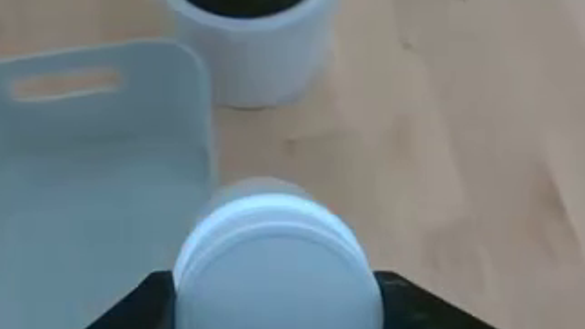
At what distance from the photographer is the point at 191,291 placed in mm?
95

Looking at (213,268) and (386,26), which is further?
(386,26)

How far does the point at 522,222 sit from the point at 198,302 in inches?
10.32

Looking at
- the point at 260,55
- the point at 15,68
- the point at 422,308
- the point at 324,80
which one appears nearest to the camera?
the point at 422,308

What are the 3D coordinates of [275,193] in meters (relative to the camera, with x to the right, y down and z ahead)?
(-0.004, 0.006, 0.110)

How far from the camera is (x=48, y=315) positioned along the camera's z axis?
0.28 m

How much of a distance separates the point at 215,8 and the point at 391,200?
13.6cm

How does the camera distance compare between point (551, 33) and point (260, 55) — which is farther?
point (551, 33)

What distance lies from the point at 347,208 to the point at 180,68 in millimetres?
116

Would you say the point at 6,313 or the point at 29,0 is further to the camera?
the point at 29,0

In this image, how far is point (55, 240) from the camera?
298 millimetres

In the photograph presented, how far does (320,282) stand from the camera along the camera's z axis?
0.322ft

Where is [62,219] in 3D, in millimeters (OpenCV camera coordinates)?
(-125, 29, 303)

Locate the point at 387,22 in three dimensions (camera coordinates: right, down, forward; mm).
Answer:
(55, -85, 367)

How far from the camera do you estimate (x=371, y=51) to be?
14.12 inches

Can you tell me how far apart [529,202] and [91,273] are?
0.23m

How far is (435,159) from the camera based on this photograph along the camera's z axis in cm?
33.2

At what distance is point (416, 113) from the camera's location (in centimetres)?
34.3

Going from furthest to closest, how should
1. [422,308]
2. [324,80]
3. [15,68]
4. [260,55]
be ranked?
1. [324,80]
2. [260,55]
3. [15,68]
4. [422,308]

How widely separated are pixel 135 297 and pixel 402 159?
25.8cm

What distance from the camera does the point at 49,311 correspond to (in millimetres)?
283

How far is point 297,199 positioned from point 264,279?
17mm

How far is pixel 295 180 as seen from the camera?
0.32 metres
